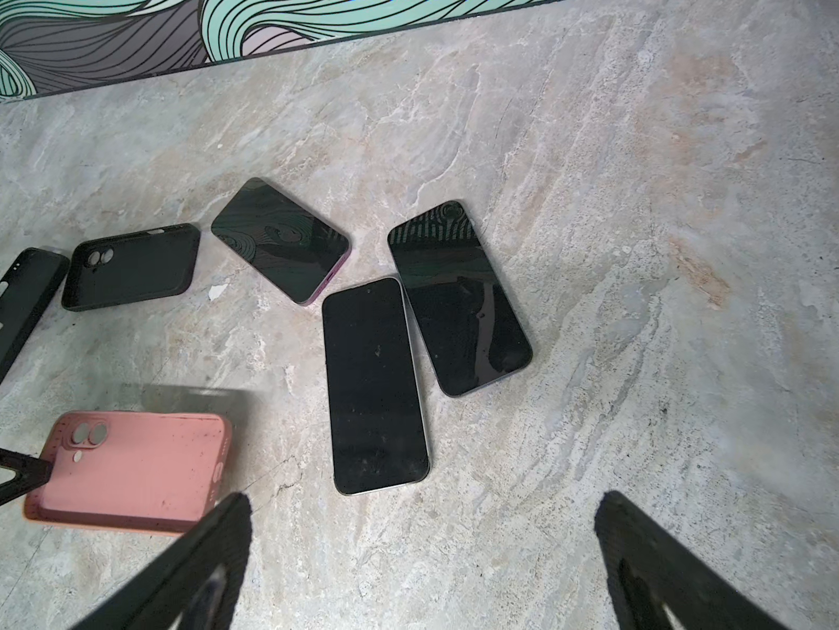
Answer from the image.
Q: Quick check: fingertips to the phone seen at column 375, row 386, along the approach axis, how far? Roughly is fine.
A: Something like 15 cm.
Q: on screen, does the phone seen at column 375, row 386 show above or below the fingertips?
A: In the picture, the phone seen at column 375, row 386 is above the fingertips.
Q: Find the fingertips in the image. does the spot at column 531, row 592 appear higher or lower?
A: The spot at column 531, row 592 is lower in the image.
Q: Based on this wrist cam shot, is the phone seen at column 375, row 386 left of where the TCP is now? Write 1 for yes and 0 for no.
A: 1
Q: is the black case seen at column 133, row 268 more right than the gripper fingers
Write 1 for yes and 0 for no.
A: 0
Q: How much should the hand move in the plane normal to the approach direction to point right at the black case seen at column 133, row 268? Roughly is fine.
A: The gripper should go 30 cm left and 4 cm down.
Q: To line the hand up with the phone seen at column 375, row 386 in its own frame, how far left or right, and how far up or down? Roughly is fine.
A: To center the phone seen at column 375, row 386 on the tool axis, the gripper moves 3 cm left and 8 cm down.
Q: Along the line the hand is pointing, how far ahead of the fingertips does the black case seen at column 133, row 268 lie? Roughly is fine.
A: Still 29 cm.
